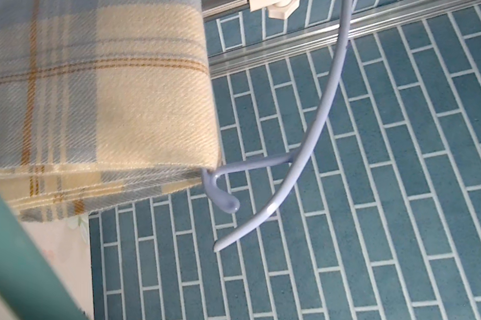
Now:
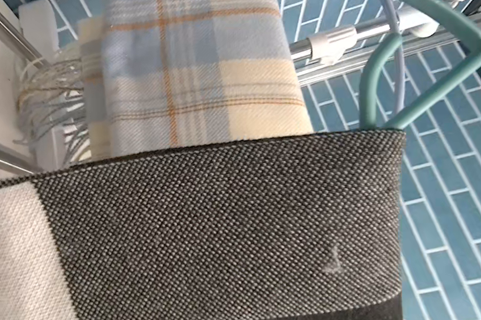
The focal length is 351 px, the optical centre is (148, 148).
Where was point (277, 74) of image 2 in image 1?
[170, 26]
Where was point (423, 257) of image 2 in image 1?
[421, 262]
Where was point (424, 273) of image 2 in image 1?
[421, 282]
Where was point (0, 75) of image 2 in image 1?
out of view
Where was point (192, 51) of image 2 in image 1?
out of view
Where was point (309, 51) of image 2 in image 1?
out of view
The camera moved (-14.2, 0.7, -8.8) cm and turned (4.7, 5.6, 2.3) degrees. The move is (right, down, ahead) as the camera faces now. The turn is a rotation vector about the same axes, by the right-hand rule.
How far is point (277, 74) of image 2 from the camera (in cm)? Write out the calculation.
Same point in image 1: (170, 26)
Lens distortion: small, but non-square pixels can throw off triangulation
Depth by eye ~ 35.0 cm
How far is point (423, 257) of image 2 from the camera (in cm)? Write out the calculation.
Same point in image 1: (421, 262)
Lens distortion: small, but non-square pixels can throw off triangulation
Depth by eye ~ 68.0 cm
